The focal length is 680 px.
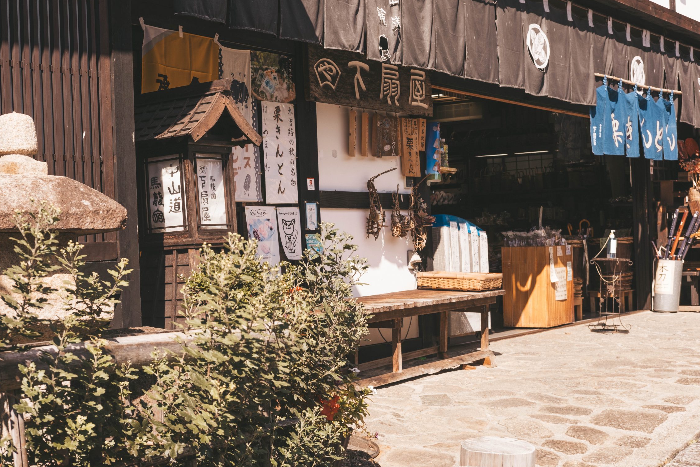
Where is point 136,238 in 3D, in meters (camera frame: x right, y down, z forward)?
(-1.85, 0.04, 5.87)

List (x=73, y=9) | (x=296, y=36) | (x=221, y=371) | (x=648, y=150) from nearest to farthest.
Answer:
(x=221, y=371) < (x=73, y=9) < (x=296, y=36) < (x=648, y=150)

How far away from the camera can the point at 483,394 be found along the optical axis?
780cm

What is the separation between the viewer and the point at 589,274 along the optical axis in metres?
14.8

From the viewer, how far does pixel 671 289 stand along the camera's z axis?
1448 centimetres

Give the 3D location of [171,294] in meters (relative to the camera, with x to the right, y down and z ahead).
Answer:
(-1.63, 0.55, 6.19)

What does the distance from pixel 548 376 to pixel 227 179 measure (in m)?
4.95

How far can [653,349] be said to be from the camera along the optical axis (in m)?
10.4

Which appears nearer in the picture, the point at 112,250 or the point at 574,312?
the point at 112,250

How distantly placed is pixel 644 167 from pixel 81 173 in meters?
13.2

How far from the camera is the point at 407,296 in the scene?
896 cm

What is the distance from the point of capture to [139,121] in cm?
648

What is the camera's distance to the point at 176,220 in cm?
617

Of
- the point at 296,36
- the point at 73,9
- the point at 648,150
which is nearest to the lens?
the point at 73,9

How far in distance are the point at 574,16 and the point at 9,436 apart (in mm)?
10424

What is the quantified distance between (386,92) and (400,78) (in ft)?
1.40

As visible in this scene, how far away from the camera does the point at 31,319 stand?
294 centimetres

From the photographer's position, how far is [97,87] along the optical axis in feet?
18.9

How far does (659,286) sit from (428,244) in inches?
272

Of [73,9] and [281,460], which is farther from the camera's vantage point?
[73,9]

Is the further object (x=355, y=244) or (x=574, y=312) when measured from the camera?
(x=574, y=312)

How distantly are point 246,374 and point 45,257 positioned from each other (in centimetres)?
163

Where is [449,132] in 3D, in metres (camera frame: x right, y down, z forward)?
(2.49, -2.54, 17.01)
